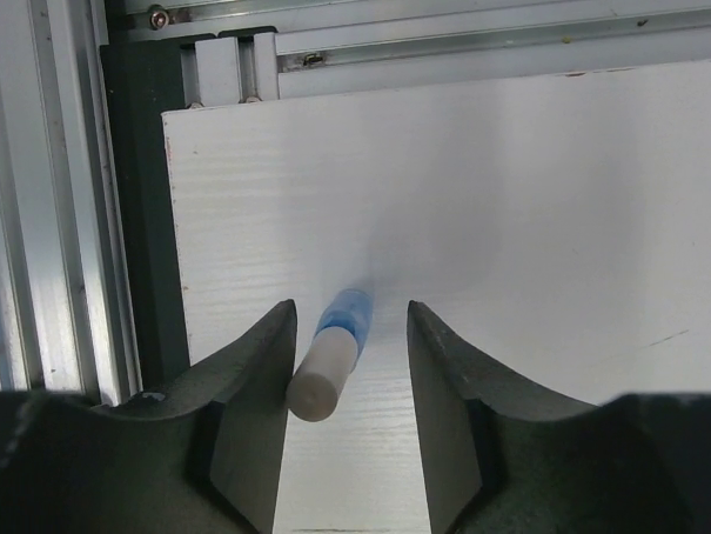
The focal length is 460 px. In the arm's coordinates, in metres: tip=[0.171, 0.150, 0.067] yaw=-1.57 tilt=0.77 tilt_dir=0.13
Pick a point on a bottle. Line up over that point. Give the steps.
Bottle: pixel (315, 387)
Going straight down, the gripper lands at: (369, 279)
Error right in the image ≈ -0.006 m
Error up in the image ≈ -0.015 m
Image right, in the arm's axes = (cos(yaw), sin(yaw)) = (cos(-1.57), sin(-1.57)) = (0.001, -1.000)
Image up, in the arm's axes = (-sin(yaw), cos(yaw)) = (1.000, 0.001)
Move = error right × image right + error up × image up = -0.006 × (0.001, -1.000) + (-0.015) × (1.000, 0.001) = (-0.015, 0.006) m
New position = tip + move = (0.171, 0.150) + (-0.015, 0.006) = (0.156, 0.156) m
Length of the move = √((-0.015)² + 0.006²) = 0.016 m
Already lined up (within 0.02 m)? 0.016 < 0.02, so yes
